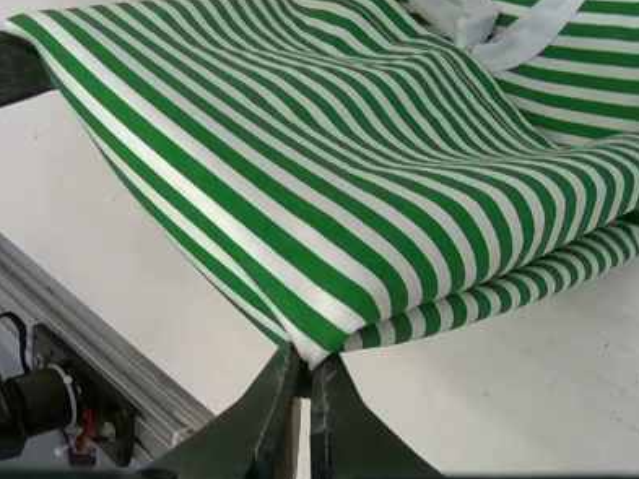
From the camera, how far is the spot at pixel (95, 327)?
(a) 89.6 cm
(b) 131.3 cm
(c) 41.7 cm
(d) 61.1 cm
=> d
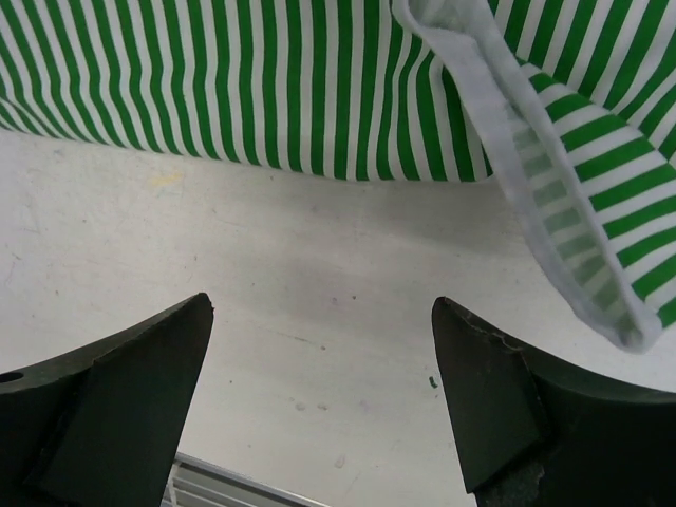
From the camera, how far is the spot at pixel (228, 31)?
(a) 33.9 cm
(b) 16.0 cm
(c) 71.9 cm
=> b
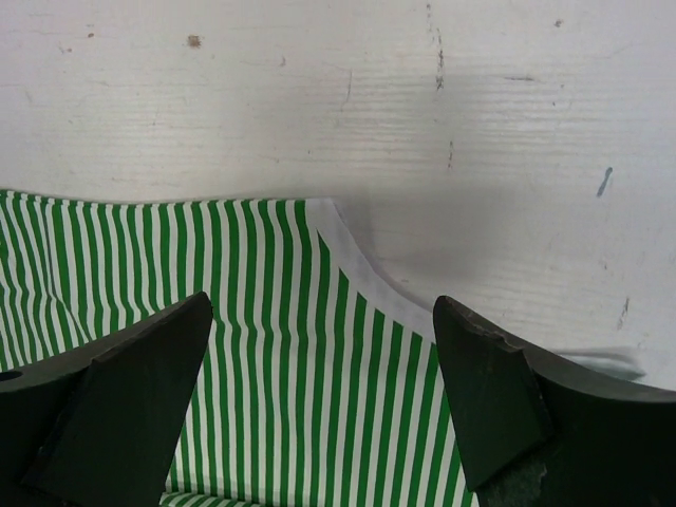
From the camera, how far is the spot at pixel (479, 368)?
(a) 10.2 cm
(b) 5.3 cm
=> a
